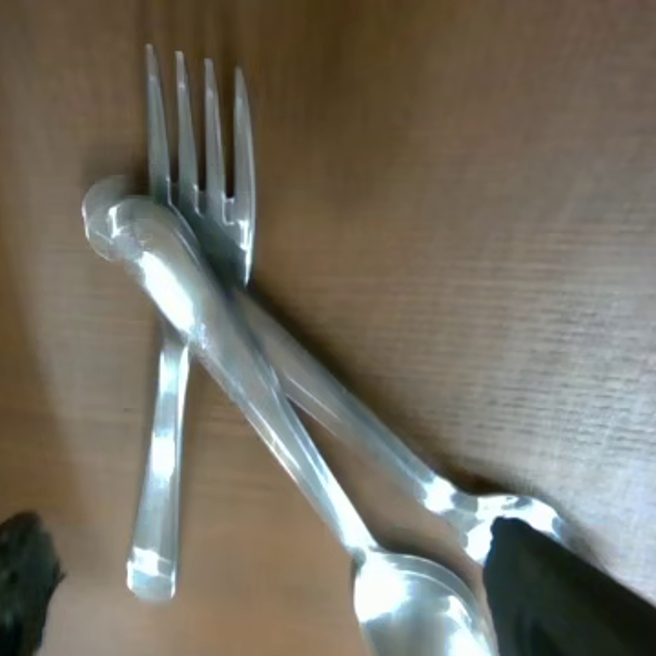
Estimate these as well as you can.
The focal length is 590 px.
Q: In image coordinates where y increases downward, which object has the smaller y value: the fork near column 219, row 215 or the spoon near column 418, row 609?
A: The fork
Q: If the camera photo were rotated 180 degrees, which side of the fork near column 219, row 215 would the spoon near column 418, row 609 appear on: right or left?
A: Left
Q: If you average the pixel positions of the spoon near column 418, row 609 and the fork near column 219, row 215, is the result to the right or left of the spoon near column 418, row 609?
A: Left
